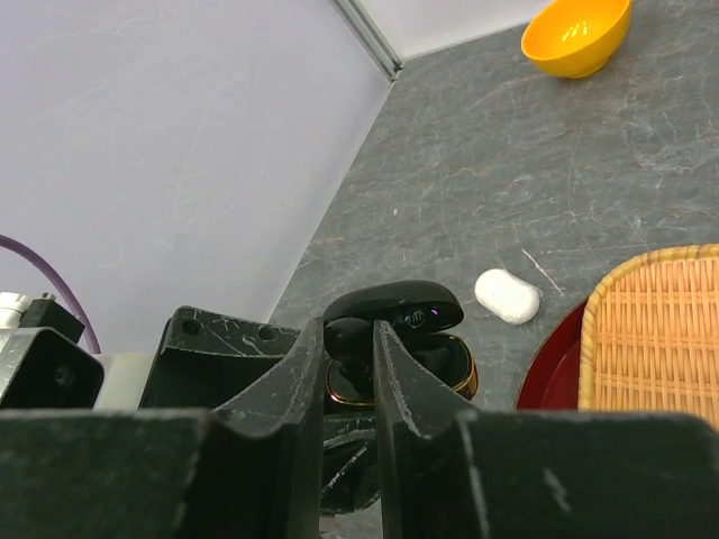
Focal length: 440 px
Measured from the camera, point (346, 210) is 673 millimeters away.
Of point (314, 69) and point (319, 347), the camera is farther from point (314, 69).
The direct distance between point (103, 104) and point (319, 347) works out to 580 millimeters.
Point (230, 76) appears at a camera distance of 654 millimeters.
